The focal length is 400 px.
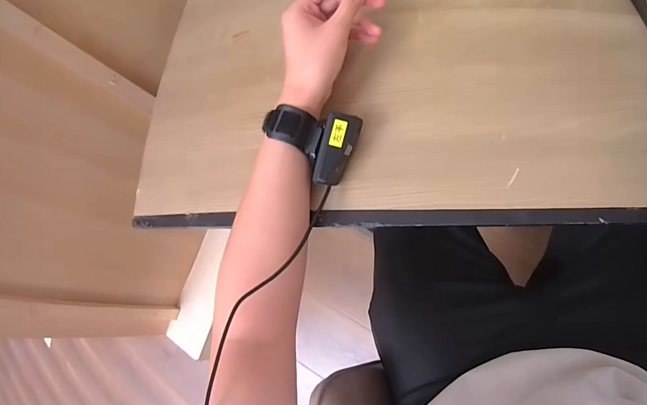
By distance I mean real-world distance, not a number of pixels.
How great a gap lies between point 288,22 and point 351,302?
923mm

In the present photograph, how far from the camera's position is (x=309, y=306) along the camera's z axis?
1.148m

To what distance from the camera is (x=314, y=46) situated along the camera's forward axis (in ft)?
1.191

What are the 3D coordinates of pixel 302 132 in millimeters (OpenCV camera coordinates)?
(-21, -66, 373)

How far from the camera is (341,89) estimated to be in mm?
436

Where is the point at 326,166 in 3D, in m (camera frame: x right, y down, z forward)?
(0.003, -0.034, 0.378)

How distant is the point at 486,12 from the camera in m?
0.404

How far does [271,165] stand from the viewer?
0.370m

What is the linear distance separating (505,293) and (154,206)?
0.496 metres

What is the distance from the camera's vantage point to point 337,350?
1.111 metres

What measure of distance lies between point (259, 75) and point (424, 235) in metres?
0.330

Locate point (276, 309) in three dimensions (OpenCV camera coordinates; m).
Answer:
(-0.044, 0.095, 0.348)

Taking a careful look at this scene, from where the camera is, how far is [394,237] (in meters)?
0.605

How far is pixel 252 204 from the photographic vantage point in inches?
14.58

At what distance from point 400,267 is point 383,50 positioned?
1.047 ft

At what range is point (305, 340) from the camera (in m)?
1.128
